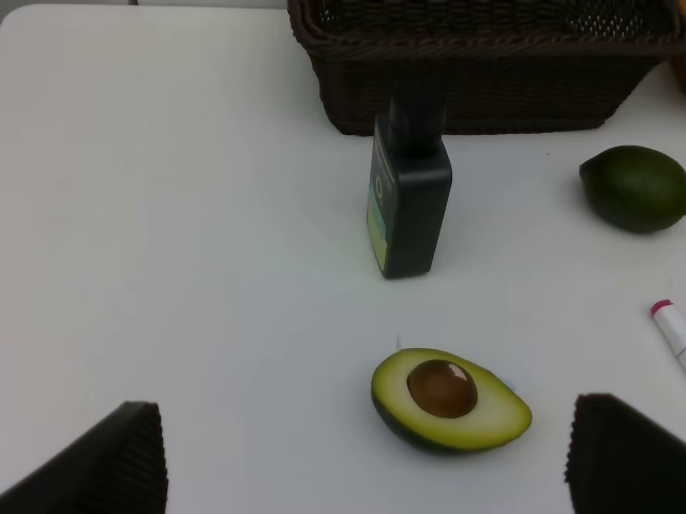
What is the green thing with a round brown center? A halved avocado with its pit
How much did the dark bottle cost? I can't tell the bottle's price from the photo.
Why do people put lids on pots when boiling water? A lid traps heat, so the water boils faster and uses less energy.
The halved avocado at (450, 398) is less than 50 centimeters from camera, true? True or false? True.
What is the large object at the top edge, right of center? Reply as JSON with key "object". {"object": "dark woven basket"}
